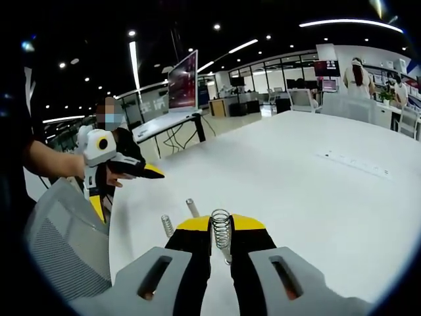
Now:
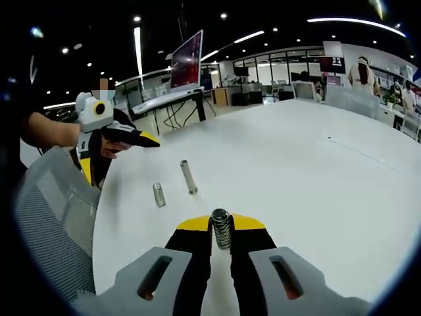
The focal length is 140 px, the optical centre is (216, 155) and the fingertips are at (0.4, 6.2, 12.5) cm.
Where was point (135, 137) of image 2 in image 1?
[140, 169]
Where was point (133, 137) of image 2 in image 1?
[138, 169]
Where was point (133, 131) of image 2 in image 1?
[137, 164]
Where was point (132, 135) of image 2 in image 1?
[137, 168]
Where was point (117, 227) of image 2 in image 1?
[131, 256]
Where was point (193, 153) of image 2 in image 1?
[196, 180]
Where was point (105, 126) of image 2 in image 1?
[109, 159]
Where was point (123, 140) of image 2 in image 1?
[128, 172]
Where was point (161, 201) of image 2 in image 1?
[170, 230]
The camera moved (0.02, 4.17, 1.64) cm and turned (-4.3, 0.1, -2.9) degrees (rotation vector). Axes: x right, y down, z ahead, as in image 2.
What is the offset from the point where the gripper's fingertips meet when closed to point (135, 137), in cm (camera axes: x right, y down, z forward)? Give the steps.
Same point in image 1: (140, 169)
Lens distortion: too large to triangulate
Depth ≈ 24.4 cm
Right of the camera ≈ -16.1 cm
Down from the camera ≈ -3.6 cm
Offset = (right, down, depth) - fingertips = (-16.1, -3.6, 24.4) - (0.4, 6.2, 12.5) = (-16.5, -9.8, 11.9) cm
Between the fingers? no
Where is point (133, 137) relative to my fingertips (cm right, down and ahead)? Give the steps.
Same point in image 1: (138, 169)
Lens distortion: too large to triangulate
Depth ≈ 24.3 cm
Right of the camera ≈ -16.6 cm
Down from the camera ≈ -3.6 cm
Offset = (right, down, depth) - fingertips = (-16.6, -3.6, 24.3) - (0.4, 6.2, 12.5) = (-17.0, -9.8, 11.8) cm
Between the fingers? no
